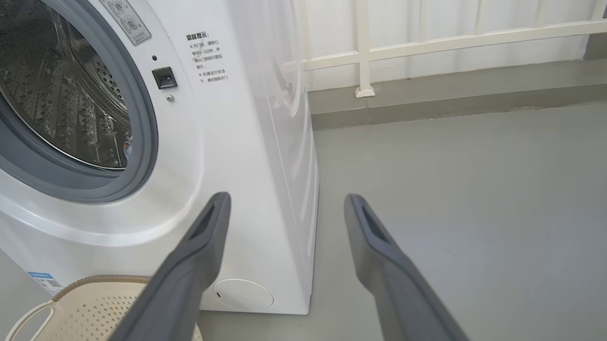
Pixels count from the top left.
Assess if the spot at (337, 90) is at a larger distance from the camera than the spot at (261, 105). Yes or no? Yes.
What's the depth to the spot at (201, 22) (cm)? About 23.7 cm.
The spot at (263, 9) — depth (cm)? About 32.0 cm.
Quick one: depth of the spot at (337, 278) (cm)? About 59.3 cm.
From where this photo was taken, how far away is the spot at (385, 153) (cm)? About 90.9 cm.
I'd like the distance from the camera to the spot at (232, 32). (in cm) About 24.3 cm.
